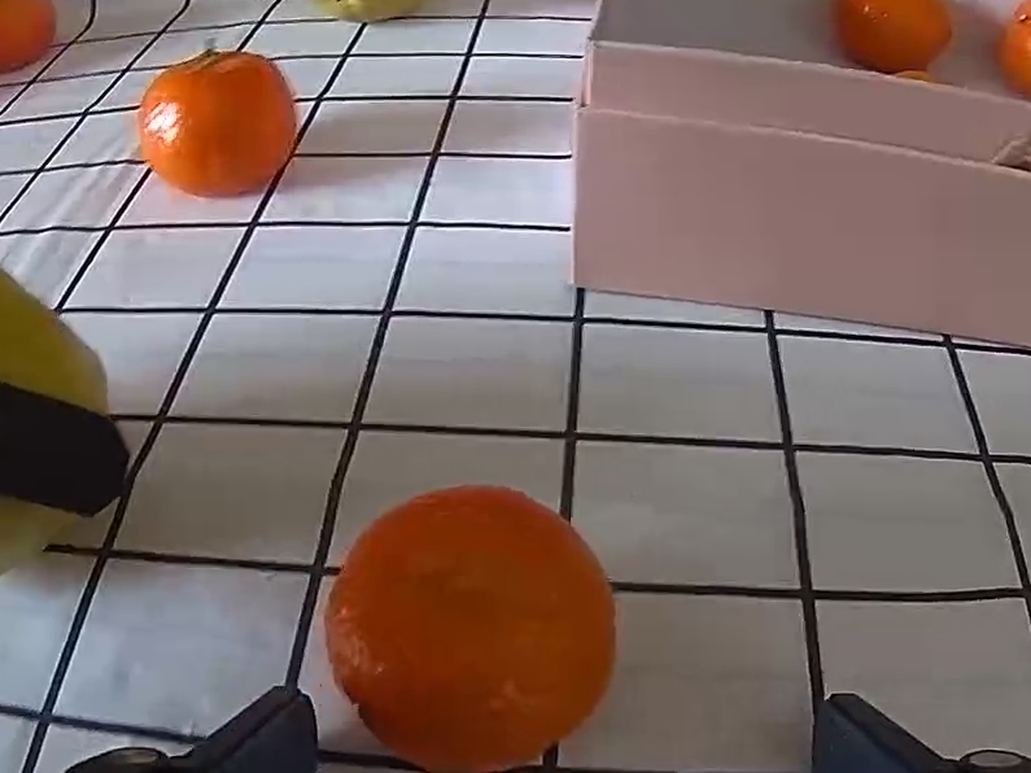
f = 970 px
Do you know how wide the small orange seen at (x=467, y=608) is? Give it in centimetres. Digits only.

4.3

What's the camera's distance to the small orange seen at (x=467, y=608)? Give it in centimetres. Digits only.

13.9

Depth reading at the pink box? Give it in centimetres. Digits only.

20.8

